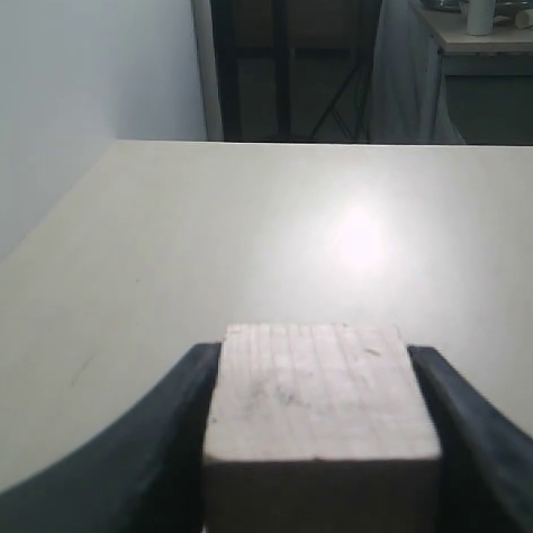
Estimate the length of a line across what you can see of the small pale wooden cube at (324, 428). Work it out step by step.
Physical size ≈ 3.4 cm
Edge pixels: (207, 428), (433, 428)
Size in pixels = 433 − 207 = 226 px
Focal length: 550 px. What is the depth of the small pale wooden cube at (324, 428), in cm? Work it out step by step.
Depth = focal length × physical size ÷ size in pixels = 550 × 3.4 ÷ 226 = 8.3 cm
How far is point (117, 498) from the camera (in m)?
0.063
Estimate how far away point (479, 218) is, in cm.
63.3
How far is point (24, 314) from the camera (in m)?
0.477
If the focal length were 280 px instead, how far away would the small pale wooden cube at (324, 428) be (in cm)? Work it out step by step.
Depth = focal length × physical size ÷ size in pixels = 280 × 3.4 ÷ 226 = 4.2 cm
